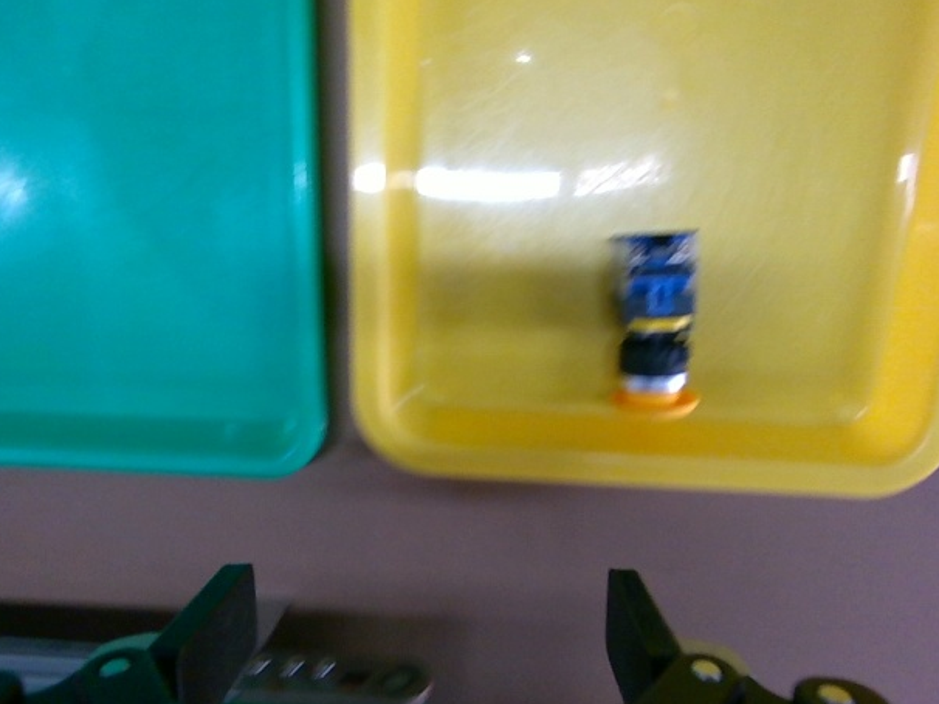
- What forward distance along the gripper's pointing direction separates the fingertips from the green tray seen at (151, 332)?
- 13.9 cm.
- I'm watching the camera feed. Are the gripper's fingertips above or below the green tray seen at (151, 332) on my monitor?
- Below.
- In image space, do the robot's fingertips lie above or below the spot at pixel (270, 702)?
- Above.
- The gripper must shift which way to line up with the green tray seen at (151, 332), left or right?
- Left.
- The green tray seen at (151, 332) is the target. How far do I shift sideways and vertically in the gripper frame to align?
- Left 14.8 cm, up 6.0 cm.
